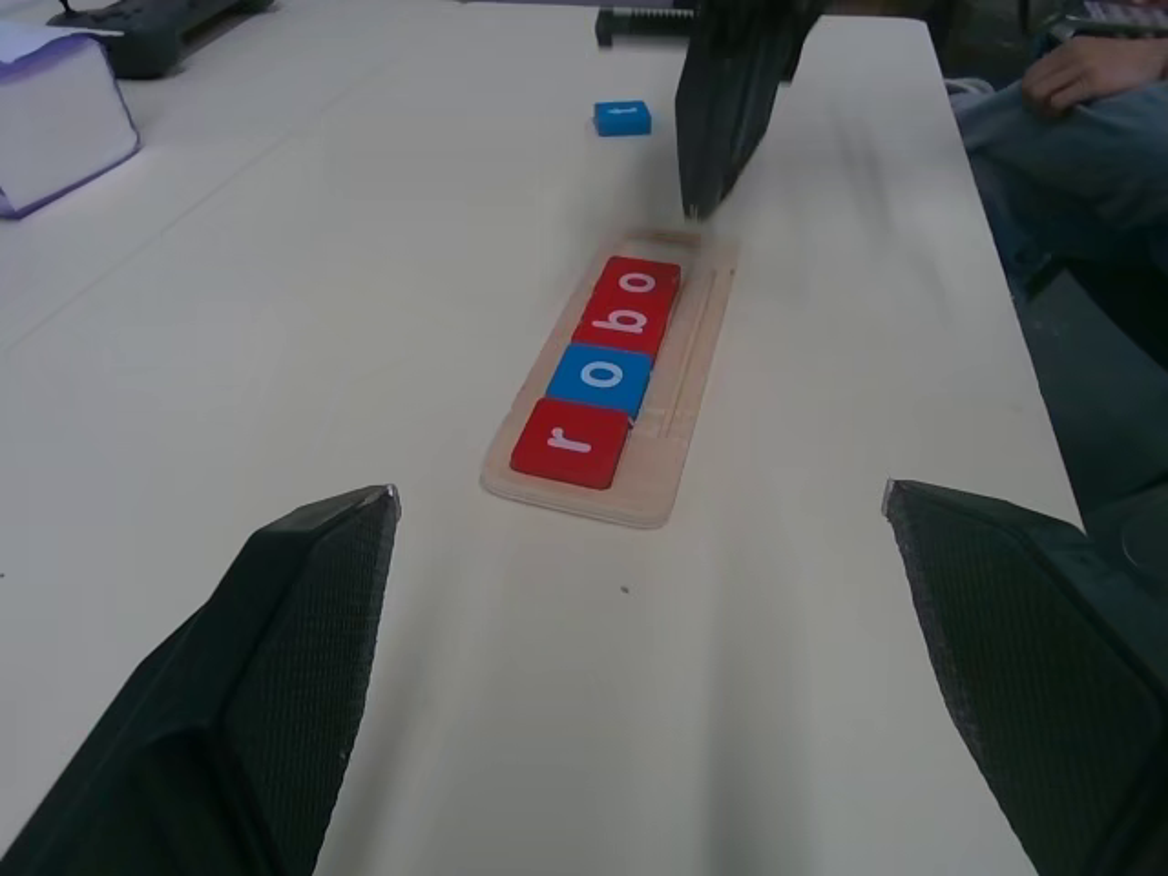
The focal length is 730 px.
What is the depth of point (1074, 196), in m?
0.891
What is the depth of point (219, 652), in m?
0.062
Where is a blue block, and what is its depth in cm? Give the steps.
Position in the image: (619, 119)
Opposite edges: (594, 118), (650, 118)
Apparent size = 650 - 594 = 56 px
Physical size: about 3.3 cm
Depth = focal length * physical size / apparent size = 730 * 3.3 / 56 = 43.0 cm
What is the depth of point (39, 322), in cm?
30.4
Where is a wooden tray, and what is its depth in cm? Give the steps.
Position in the image: (679, 393)
Opposite edges: (540, 349), (702, 393)
Apparent size = sqrt((702 - 540)^2 + (393 - 349)^2) = 168 px
Physical size: about 6.5 cm
Depth = focal length * physical size / apparent size = 730 * 6.5 / 168 = 28.2 cm
